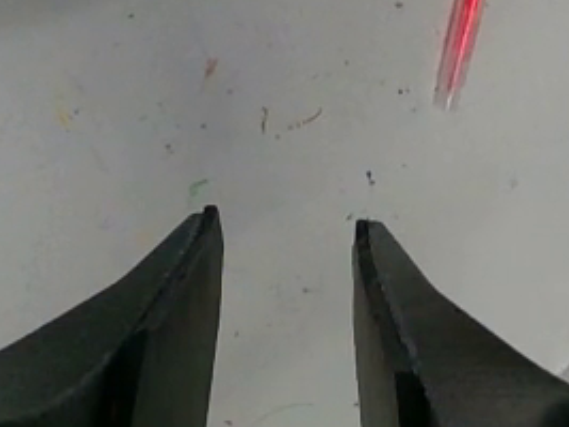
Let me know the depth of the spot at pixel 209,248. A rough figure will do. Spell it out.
Fourteen centimetres
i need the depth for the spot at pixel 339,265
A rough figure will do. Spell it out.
Thirty-one centimetres
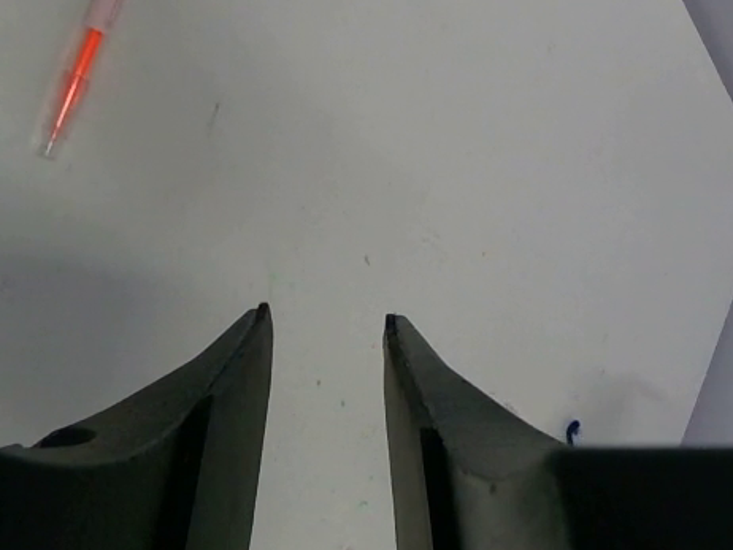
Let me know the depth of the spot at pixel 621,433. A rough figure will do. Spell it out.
Sixty-five centimetres
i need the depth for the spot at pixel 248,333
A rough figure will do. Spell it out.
Twelve centimetres
